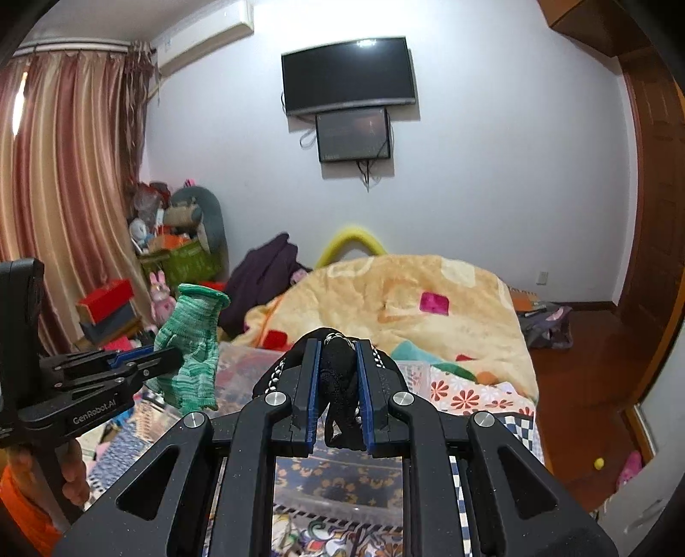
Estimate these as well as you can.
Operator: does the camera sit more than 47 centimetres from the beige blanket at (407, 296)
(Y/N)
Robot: Y
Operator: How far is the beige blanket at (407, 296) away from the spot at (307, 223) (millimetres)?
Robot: Roughly 1032 millimetres
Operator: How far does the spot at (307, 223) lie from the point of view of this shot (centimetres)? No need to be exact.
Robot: Roughly 159 centimetres
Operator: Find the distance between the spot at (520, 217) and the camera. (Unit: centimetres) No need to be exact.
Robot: Roughly 125 centimetres
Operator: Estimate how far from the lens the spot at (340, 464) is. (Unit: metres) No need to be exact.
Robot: Roughly 0.22 metres
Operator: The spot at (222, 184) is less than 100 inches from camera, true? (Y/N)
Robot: Y
